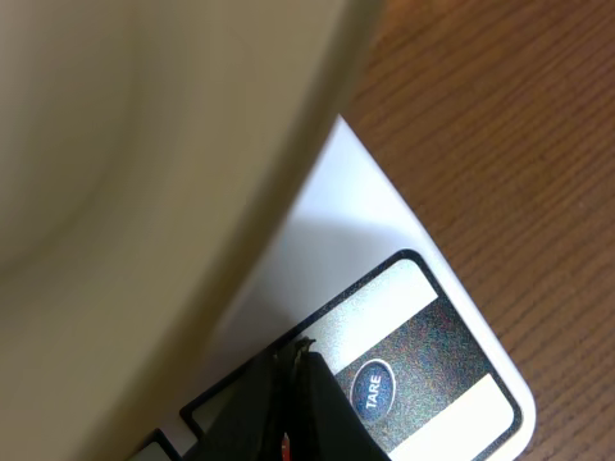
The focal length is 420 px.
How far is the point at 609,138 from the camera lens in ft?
0.456

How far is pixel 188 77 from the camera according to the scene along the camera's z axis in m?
0.105

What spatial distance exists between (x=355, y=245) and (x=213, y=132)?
46mm

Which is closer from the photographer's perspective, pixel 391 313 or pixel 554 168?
pixel 391 313

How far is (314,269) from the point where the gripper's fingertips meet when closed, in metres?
0.026

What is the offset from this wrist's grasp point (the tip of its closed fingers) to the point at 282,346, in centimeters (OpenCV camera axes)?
(-0.1, -0.7, 0.2)

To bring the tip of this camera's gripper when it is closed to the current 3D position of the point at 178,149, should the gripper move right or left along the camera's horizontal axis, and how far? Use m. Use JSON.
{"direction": "left", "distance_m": 0.028}

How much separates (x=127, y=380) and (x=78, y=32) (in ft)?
0.275

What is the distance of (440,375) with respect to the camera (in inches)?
4.08

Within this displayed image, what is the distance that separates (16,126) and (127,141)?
2.6cm

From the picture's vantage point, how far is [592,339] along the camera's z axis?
12.8 cm

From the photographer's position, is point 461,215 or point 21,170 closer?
point 21,170

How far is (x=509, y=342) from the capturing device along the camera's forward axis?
0.125 meters

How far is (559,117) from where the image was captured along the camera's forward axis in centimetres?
13.8

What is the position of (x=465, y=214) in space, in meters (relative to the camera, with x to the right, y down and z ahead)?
(0.048, -0.005, 0.130)

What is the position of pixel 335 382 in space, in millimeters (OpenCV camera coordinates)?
(5, 28, 78)

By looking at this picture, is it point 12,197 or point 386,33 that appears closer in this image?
point 12,197

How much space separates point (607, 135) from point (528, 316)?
0.219 ft

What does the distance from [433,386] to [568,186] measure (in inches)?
3.16

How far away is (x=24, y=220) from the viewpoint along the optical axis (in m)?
0.098

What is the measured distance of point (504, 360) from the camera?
0.107m

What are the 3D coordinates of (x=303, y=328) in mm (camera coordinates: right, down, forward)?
(-1, 23, 98)

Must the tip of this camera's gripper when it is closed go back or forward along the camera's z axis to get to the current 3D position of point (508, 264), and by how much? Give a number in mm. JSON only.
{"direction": "forward", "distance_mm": 34}

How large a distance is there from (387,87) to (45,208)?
10.4 cm

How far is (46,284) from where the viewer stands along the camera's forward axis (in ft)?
0.304
